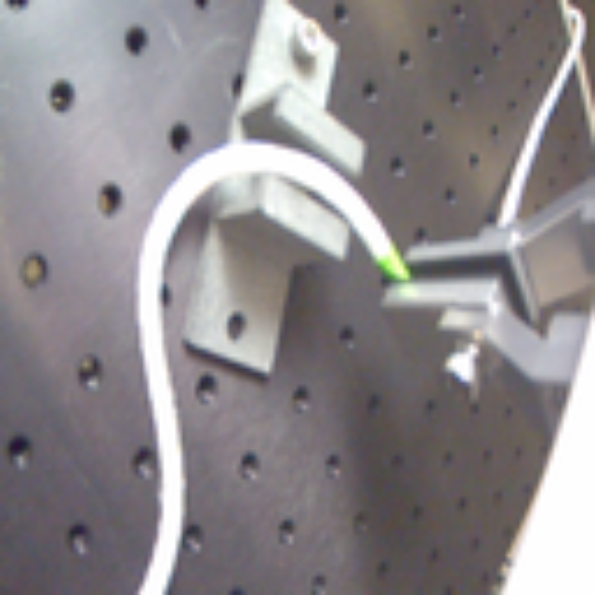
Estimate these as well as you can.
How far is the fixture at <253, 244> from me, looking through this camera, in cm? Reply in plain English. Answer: The distance between the lens and the fixture at <253, 244> is 14.3 centimetres.
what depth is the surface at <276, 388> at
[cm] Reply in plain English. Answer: Along the camera's viewing axis, the surface at <276, 388> is 15.7 centimetres out.
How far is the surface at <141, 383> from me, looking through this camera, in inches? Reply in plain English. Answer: From where the picture was taken, the surface at <141, 383> is about 5.1 inches away.
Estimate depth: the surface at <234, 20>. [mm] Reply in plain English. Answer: The surface at <234, 20> sits 143 millimetres from the camera.
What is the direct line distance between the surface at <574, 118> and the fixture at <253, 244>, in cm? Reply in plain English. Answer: In the real scene, the surface at <574, 118> and the fixture at <253, 244> are separated by 27.4 centimetres, point to point.
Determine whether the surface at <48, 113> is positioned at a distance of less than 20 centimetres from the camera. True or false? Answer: True.
